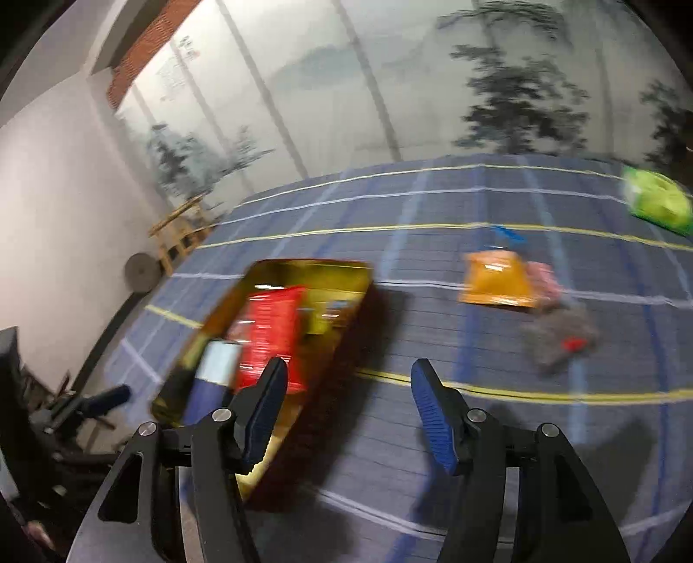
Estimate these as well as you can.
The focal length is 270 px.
[request] What is the distance between point column 159, row 242 and point column 468, row 111, measured point to point, in inches?
[reply] 65.1 inches
[request] Find the distance between point column 426, row 254 and point column 573, row 354. Report lengths in inches.
[reply] 7.8 inches
[request] Please report the distance between the lens and point column 159, row 242. Report lengths in inches.
[reply] 48.9 inches
